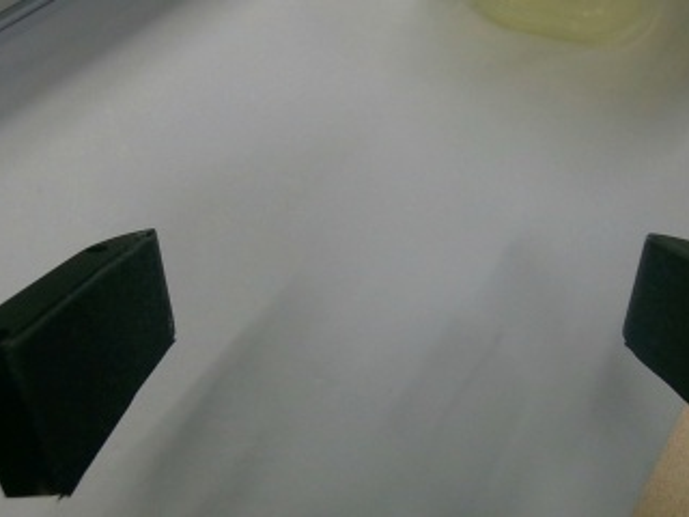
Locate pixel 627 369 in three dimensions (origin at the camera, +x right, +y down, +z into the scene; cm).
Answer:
(7.1, 2.8, 11.4)

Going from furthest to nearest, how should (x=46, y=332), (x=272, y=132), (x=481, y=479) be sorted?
(x=272, y=132), (x=481, y=479), (x=46, y=332)

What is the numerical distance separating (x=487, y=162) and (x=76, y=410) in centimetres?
12.4

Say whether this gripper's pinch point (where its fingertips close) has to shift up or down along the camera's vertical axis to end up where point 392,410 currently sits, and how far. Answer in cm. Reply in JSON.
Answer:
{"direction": "down", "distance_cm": 3.0}

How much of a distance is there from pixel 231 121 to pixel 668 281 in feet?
0.424

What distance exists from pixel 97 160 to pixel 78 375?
10.3 cm

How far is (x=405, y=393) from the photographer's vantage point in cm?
11.3

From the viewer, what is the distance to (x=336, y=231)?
134 millimetres

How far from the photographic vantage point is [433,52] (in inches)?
6.48

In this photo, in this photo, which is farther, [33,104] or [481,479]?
[33,104]

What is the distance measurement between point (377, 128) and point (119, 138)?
8.3cm

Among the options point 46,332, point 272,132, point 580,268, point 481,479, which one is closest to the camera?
point 46,332

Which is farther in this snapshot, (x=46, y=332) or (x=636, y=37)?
(x=636, y=37)

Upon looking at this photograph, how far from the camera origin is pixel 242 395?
0.114 meters

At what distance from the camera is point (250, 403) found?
11.3cm

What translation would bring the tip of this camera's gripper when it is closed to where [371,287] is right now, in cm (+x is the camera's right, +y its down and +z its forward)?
(-0.8, 0.1, 1.4)

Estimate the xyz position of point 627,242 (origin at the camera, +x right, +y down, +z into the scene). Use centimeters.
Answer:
(8.1, -0.5, 12.9)

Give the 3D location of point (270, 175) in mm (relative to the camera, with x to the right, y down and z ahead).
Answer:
(-23, -25, 144)

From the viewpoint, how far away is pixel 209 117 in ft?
0.507

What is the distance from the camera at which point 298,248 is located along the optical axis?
0.132 meters

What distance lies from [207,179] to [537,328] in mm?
104

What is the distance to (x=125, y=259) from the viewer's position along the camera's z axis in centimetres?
7.3

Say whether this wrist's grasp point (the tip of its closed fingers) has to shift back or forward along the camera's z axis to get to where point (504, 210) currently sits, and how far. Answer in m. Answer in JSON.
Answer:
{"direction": "forward", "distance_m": 0.024}

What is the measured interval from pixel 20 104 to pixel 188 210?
7.6 centimetres

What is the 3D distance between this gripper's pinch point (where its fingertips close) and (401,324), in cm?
1.4

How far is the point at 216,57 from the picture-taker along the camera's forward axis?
0.167 m

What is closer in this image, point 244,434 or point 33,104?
point 244,434
